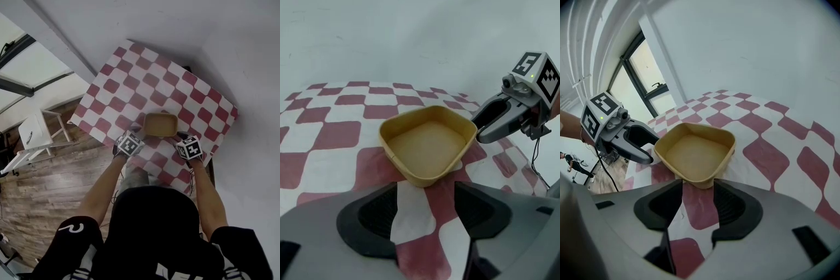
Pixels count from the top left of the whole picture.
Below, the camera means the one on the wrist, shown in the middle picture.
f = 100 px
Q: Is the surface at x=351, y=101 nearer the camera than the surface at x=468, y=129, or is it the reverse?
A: surface at x=468, y=129
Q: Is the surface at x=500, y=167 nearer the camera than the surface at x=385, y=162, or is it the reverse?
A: surface at x=385, y=162
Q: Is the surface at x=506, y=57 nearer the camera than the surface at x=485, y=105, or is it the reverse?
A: surface at x=485, y=105
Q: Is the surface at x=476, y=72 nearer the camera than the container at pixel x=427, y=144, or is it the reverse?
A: container at pixel x=427, y=144
